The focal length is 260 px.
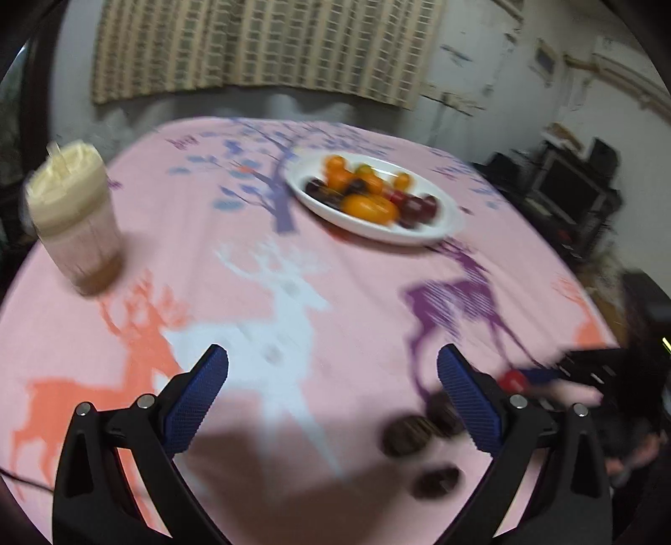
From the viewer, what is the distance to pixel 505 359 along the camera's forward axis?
0.687ft

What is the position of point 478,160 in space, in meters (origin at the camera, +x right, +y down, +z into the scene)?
(0.851, -0.675, 1.220)

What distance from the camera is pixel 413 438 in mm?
131

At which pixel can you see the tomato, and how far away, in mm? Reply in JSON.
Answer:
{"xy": [513, 380], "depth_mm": 157}

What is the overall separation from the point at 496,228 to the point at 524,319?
0.733ft

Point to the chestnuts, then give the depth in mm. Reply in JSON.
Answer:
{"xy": [406, 436], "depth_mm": 132}

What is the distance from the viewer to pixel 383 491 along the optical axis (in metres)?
0.12

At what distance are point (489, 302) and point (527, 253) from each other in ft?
0.73

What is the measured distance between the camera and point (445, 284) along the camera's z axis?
26.9 centimetres

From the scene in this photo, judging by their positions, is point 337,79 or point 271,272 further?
point 337,79

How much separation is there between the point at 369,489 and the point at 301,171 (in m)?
0.38

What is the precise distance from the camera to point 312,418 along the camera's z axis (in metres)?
0.15

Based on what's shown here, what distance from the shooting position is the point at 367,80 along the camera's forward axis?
0.76 metres

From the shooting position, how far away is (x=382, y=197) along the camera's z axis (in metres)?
0.33

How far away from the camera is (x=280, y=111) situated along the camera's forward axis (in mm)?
923

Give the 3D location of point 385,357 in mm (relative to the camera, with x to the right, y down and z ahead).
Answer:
(42, 64, 193)

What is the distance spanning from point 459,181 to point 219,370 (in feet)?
2.14

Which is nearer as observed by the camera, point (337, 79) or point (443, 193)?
point (443, 193)

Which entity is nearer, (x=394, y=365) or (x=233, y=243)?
(x=394, y=365)
